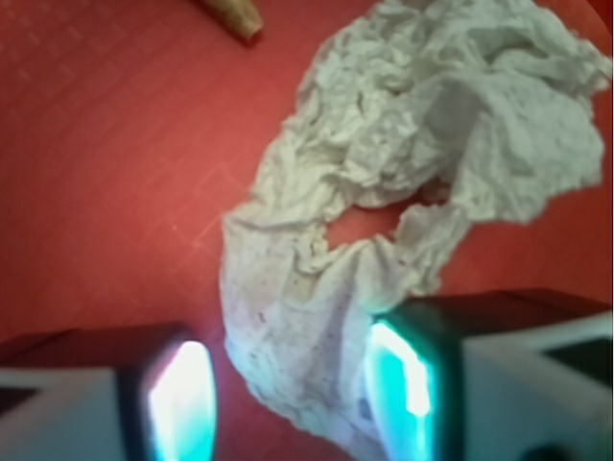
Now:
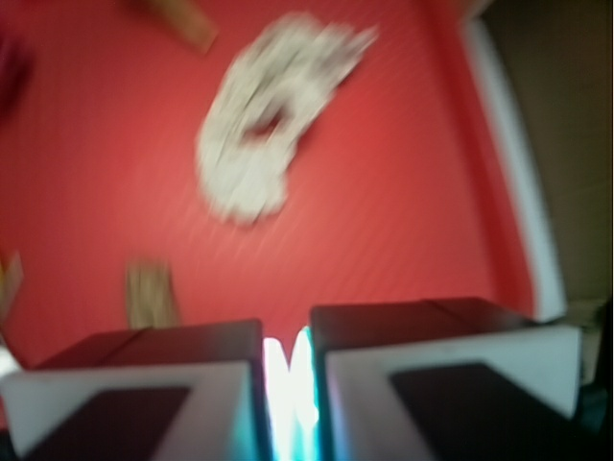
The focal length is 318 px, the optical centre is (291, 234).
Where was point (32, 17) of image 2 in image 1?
out of view
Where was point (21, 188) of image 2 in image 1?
out of view
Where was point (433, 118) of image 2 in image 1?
out of view
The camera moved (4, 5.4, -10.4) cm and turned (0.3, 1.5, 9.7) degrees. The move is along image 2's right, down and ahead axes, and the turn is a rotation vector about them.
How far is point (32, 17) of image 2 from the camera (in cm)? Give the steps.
Match in image 1: out of view, so can't triangulate
Depth by eye ~ 16.7 cm
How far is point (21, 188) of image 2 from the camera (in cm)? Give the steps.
Match in image 1: out of view, so can't triangulate
Depth by eye ~ 15.7 cm
